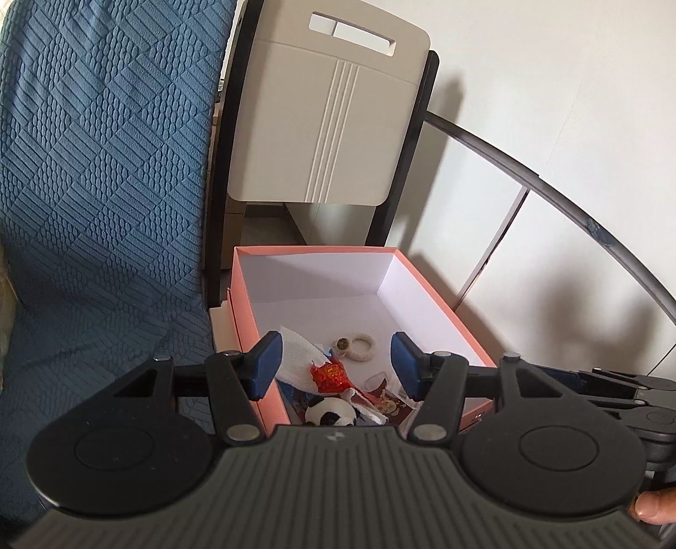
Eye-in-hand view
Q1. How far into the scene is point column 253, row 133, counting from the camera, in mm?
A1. It's 406 millimeters away.

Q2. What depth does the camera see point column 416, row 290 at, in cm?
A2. Estimated at 55.4 centimeters.

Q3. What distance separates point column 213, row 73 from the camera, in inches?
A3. It's about 12.8 inches away.

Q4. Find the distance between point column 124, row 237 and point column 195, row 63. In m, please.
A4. That's roughly 0.268 meters.

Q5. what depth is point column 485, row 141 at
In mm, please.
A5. It's about 547 millimeters away.

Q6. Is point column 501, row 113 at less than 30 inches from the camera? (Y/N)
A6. Y

